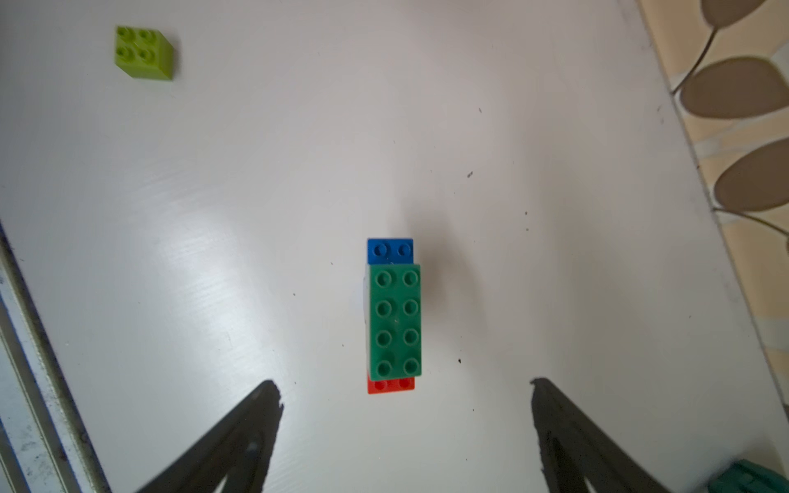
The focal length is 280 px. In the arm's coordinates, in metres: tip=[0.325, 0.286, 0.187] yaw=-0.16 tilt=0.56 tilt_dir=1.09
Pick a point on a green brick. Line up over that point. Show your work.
Green brick: at (395, 321)
Where the gripper would land: (379, 351)
Error right in the picture ≈ 0.009 m
Error up in the picture ≈ 0.015 m
Picture right, in the arm's axes = (cos(yaw), sin(yaw)) = (cos(-0.16), sin(-0.16)) = (0.987, -0.159)
Picture up, in the arm's axes = (-sin(yaw), cos(yaw)) = (0.159, 0.987)
Move = error right × picture right + error up × picture up = 0.009 × (0.987, -0.159) + 0.015 × (0.159, 0.987) = (0.011, 0.013) m
Goal = tip + move = (0.325, 0.286) + (0.011, 0.013) = (0.336, 0.299) m
Length of the move = √(0.011² + 0.013²) = 0.017 m
Lined up already (within 0.02 m)? 0.017 < 0.02, so yes
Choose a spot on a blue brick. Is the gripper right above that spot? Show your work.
Blue brick: at (389, 249)
Where the gripper would land: (379, 351)
Error right in the picture ≈ 0.007 m
Error up in the picture ≈ 0.052 m
Picture right, in the arm's axes = (cos(yaw), sin(yaw)) = (cos(-0.16), sin(-0.16)) = (0.987, -0.159)
Picture up, in the arm's axes = (-sin(yaw), cos(yaw)) = (0.159, 0.987)
Move = error right × picture right + error up × picture up = 0.007 × (0.987, -0.159) + 0.052 × (0.159, 0.987) = (0.015, 0.050) m
Goal = tip + move = (0.325, 0.286) + (0.015, 0.050) = (0.340, 0.336) m
Length of the move = √(0.015² + 0.050²) = 0.052 m
Lined up (within 0.02 m)? 0.052 ≥ 0.02, so no
